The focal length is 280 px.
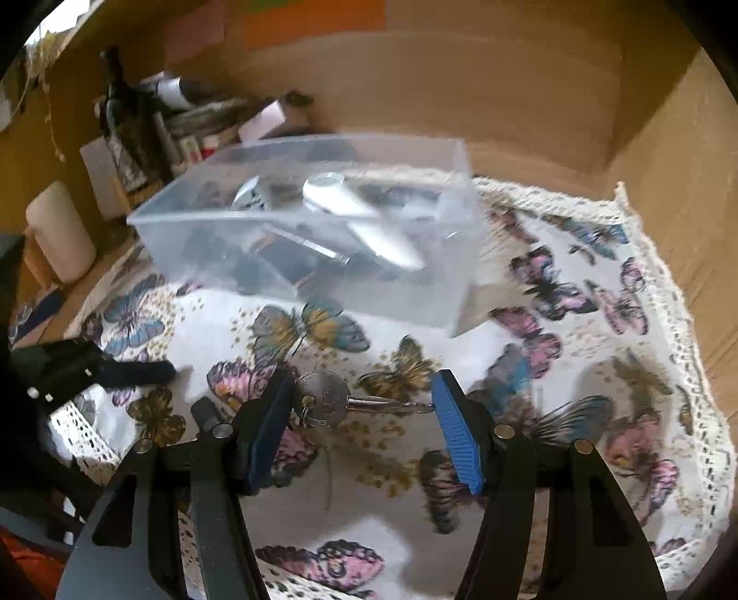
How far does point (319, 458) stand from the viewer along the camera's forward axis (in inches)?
4.89

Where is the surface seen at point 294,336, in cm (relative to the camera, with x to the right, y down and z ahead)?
(-4.2, 1.9, 17.4)

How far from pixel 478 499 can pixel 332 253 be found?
144 mm

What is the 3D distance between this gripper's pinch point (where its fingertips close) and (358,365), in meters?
0.03

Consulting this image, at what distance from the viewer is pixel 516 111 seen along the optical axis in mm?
256

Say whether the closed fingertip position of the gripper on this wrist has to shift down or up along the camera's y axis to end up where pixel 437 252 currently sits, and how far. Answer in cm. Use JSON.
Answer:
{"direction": "up", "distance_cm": 6.2}

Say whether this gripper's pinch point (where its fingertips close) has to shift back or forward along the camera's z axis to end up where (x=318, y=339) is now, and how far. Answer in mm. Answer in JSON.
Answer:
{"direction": "forward", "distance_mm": 42}

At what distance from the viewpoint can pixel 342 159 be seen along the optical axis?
273 millimetres

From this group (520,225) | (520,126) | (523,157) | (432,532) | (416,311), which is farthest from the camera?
(523,157)

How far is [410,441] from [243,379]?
0.10 metres

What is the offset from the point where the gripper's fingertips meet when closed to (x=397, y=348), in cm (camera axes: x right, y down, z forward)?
(2.0, -1.2, 3.5)

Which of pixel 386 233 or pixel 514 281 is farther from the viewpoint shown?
pixel 514 281

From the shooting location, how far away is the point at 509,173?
12.75 inches

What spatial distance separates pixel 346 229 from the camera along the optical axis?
133mm

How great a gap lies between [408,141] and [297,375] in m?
0.22

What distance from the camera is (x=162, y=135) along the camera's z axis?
25.7 cm

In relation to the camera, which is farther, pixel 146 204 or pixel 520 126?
pixel 520 126

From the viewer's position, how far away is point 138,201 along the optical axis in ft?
0.90

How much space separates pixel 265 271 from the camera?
0.571ft

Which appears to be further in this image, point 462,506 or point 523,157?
point 523,157

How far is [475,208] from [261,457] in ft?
0.46

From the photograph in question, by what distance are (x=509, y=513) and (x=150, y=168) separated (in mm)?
433

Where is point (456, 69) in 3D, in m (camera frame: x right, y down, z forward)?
(0.116, -0.288, 0.243)

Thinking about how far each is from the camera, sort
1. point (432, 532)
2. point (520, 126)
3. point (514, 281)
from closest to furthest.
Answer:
1. point (432, 532)
2. point (514, 281)
3. point (520, 126)

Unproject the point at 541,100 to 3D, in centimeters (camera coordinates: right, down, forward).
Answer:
(22.5, -25.6, 23.1)

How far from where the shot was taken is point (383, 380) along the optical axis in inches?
5.98

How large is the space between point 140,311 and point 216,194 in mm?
159
